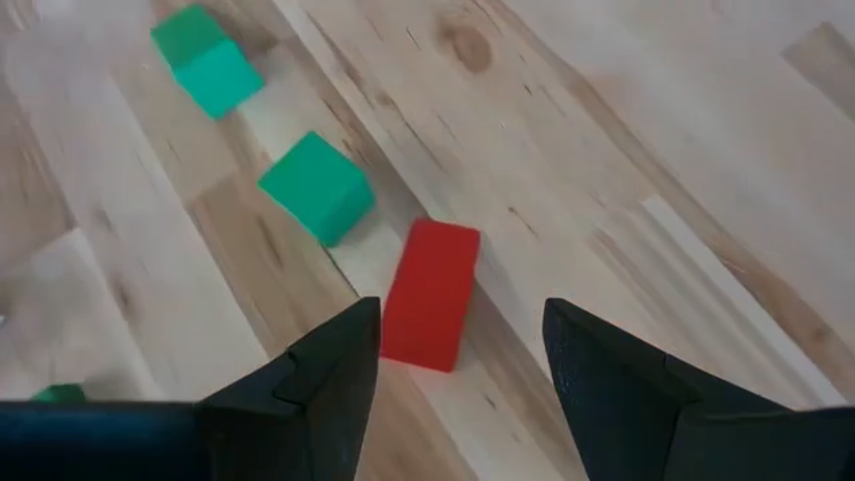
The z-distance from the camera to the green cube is 16.4 cm.
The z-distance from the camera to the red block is 16.2 cm.
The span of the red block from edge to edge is 2.9 cm.
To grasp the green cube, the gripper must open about 4.0 cm.
